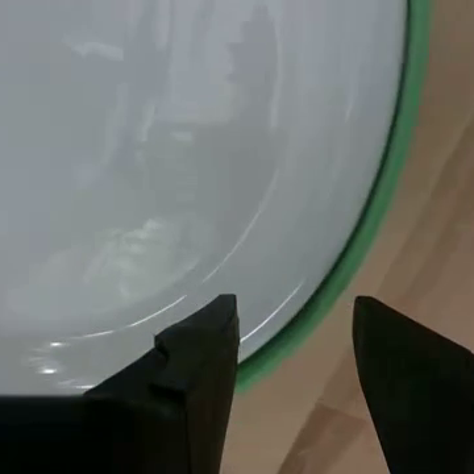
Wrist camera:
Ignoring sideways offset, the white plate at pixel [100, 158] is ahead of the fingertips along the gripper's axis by 0.034 metres.
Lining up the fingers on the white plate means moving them 0.054 metres to the left and 0.035 metres up.
